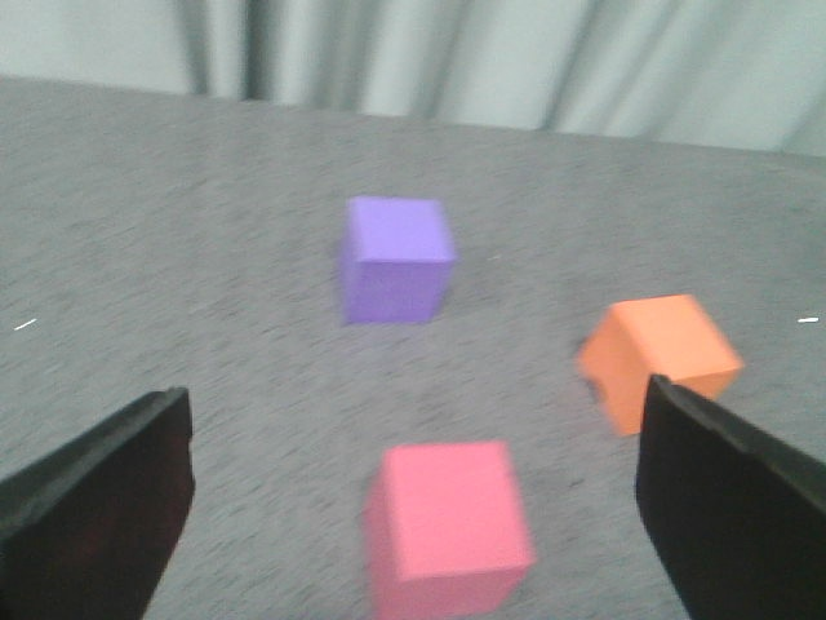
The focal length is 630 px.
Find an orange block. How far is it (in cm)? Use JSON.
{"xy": [643, 339], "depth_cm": 38.6}
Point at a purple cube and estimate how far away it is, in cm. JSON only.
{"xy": [396, 248], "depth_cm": 39.9}
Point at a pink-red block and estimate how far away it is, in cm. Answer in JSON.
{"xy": [448, 539], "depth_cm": 27.5}
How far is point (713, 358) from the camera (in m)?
0.386
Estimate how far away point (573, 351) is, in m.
0.450
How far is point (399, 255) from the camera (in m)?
0.394
